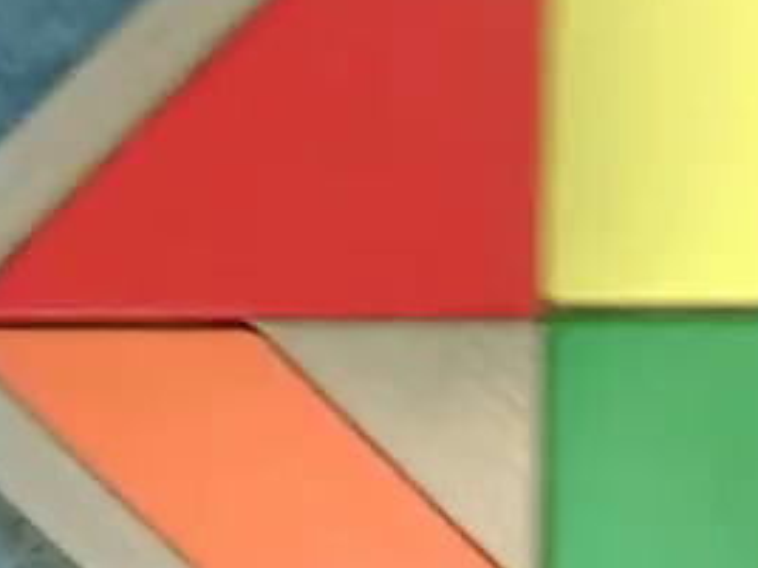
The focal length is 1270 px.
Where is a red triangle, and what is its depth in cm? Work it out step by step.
Position in the image: (335, 170)
Endpoints: (247, 22), (534, 311)
Size in pixels = √((534 - 247)² + (311 - 22)²) = 407 px
Physical size ≈ 4.7 cm
Depth = focal length × physical size / size in pixels = 1270 × 4.7 / 407 = 14.7 cm
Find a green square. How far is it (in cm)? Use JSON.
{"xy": [688, 419], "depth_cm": 15.5}
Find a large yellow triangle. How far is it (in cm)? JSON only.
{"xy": [745, 156], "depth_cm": 15.2}
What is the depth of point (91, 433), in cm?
15.1
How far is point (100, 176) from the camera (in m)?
0.148
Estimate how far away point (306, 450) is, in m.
0.153
